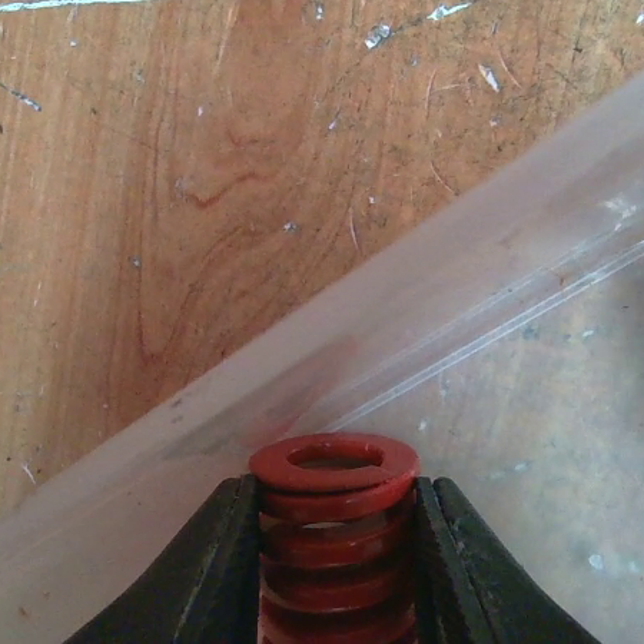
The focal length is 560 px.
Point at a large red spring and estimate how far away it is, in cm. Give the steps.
Position in the image: (335, 490)
Edge pixels: (264, 538), (410, 538)
Size in pixels = 410 - 264 = 146 px
Physical size ≈ 2.3 cm
Depth = focal length × physical size / size in pixels = 560 × 2.3 / 146 = 8.8 cm
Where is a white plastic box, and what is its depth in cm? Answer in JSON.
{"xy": [530, 339], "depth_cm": 10.2}
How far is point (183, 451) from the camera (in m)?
0.135
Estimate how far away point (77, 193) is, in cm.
14.2
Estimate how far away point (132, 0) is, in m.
0.131
